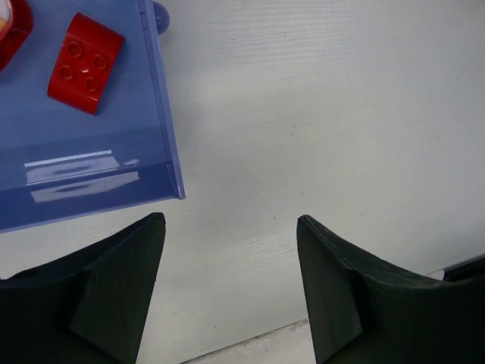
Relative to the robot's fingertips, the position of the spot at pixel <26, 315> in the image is lower.
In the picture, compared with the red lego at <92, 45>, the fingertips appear lower.
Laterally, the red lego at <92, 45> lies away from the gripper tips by 91 mm to the left.
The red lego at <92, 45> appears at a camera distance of 191 mm.
